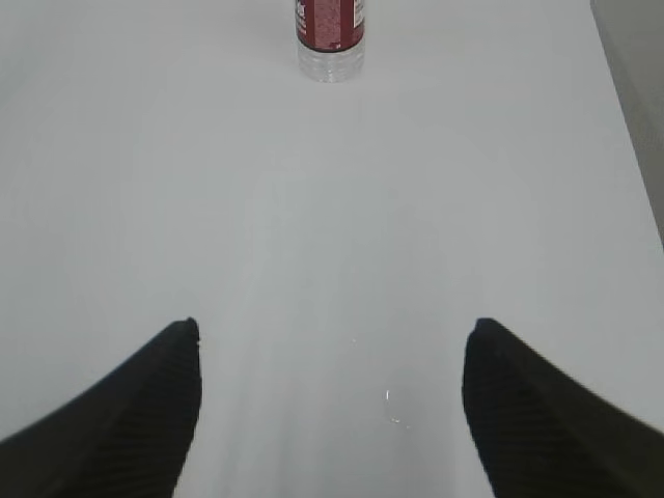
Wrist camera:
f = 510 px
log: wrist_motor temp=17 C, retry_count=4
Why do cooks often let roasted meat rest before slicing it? Resting helps the meat keep more of its juices when it is cut.
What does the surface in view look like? It is a smooth, plain, pale grey or white surface, like a tabletop.
Under 29 cm from the camera, point (496, 217)? Yes or no? No
Quick one: depth of the bottle @ (331, 35)? 44 cm
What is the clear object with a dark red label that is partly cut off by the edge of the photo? It looks like the lower part of a clear bottle.
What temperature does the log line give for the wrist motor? 17 C
Is point (147, 478) or is point (59, 48) the farther one from the camera? Point (59, 48)
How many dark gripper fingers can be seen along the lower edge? Two
